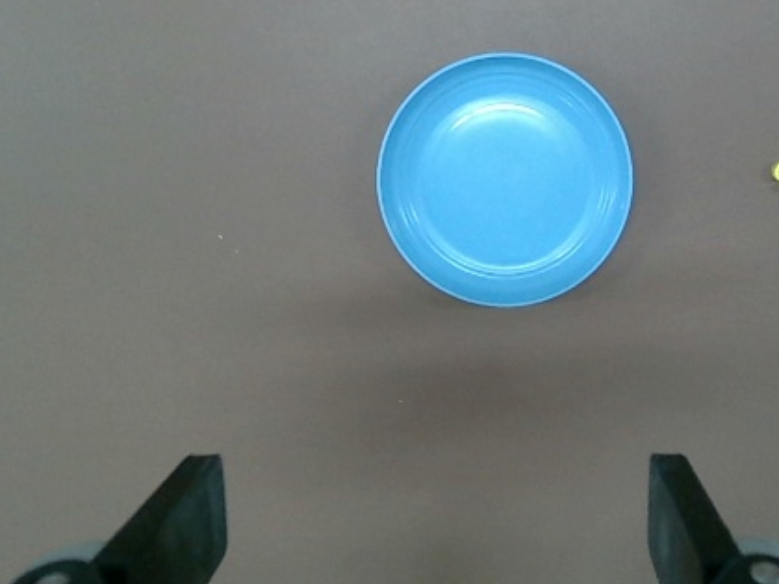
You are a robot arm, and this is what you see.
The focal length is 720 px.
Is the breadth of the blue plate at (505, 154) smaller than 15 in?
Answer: yes
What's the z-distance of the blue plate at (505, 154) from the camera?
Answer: 22.3 in
